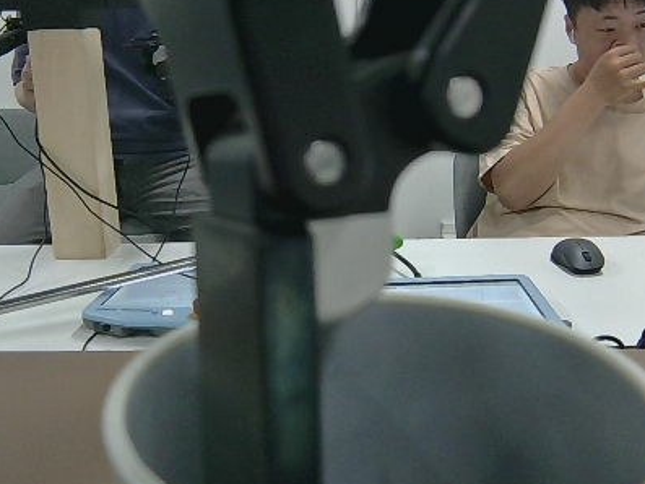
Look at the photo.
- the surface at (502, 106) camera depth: 10.6 centimeters.
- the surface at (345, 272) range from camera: 10.5 centimeters.
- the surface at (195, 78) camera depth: 9.9 centimeters.
